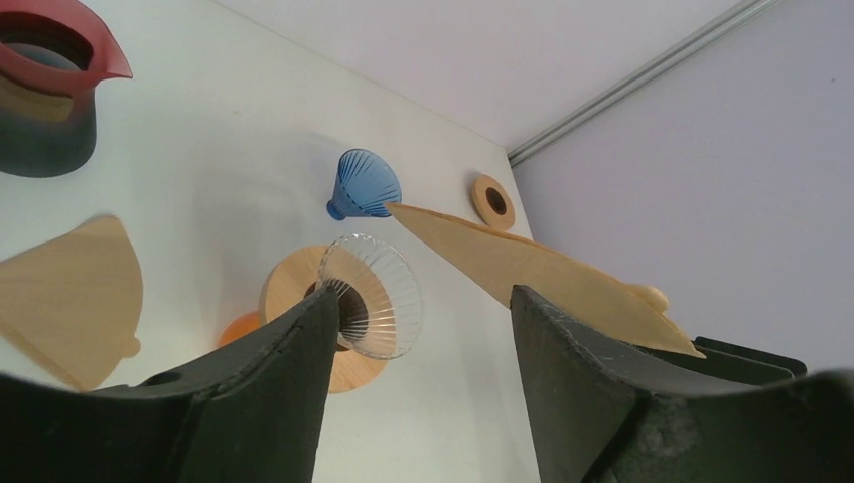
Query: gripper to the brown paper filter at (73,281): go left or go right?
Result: left
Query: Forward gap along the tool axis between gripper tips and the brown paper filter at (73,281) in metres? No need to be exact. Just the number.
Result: 0.12
